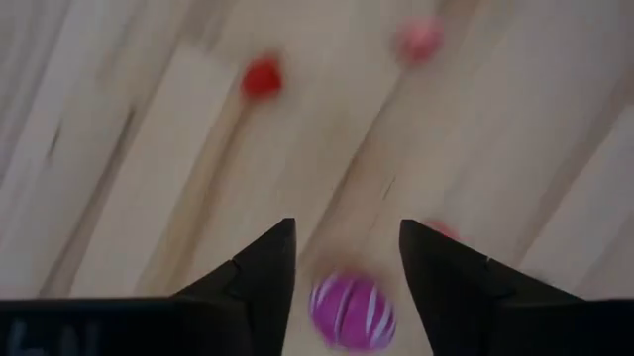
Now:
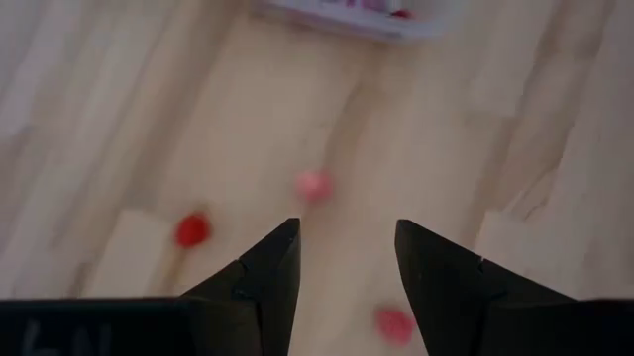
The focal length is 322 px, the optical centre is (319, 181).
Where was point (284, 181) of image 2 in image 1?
[378, 35]
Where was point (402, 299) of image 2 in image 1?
[492, 198]
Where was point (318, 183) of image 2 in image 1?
[422, 41]
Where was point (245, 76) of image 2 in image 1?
out of view
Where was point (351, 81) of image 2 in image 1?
out of view
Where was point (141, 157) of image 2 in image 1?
out of view
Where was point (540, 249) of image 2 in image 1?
out of view
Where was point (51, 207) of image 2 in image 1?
[96, 31]
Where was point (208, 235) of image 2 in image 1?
[279, 89]
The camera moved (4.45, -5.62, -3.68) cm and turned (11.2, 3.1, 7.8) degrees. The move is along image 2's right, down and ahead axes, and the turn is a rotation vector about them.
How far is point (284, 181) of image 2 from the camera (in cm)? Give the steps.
In image 1: (378, 35)
Lens distortion: small
Without the rotation = (378, 35) rotated by (-11.2, -3.1, -7.8) degrees = (342, 101)
Disparity in y = 101 − 181 = -80 px
Pixels from centre = 101 − 181 = -80 px
Depth = (focal length × move down − pixels from centre × move ahead) / disparity = (322 × (-5.62) − (-80) × (-3.68)) / (-80) = (-1809.64 − 294.4) / (-80) = -2104.04 / (-80) = 26.3 cm
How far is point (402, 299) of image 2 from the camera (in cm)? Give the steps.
In image 1: (492, 198)
Lens distortion: small
Without the rotation = (492, 198) rotated by (-11.2, -3.1, -7.8) degrees = (479, 238)
Disparity in x = 479 − 402 = 77 px
Pixels from centre = 479 − 319 = 160 px
Depth = (focal length × move right − pixels from centre × move ahead) / disparity = (322 × 4.45 − 160 × (-3.68)) / 77 = (1432.9 − (-588.8)) / 77 = 2021.7 / 77 = 26.3 cm
